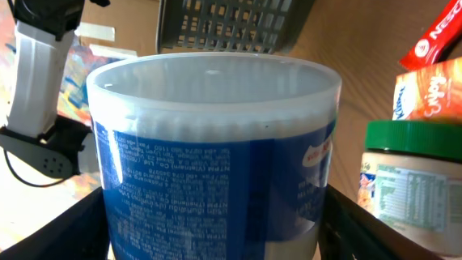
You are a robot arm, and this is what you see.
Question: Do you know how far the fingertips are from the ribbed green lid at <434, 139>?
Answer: 17 centimeters

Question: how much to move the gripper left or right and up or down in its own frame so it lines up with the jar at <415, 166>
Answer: Right 14 centimeters and down 3 centimeters

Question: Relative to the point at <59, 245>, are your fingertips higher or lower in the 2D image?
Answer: Higher

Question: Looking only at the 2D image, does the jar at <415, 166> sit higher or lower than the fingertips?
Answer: Higher

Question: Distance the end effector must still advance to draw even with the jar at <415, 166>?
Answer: 7 centimeters

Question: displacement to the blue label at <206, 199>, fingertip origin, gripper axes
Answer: Left 0 centimeters, up 3 centimeters and back 2 centimeters

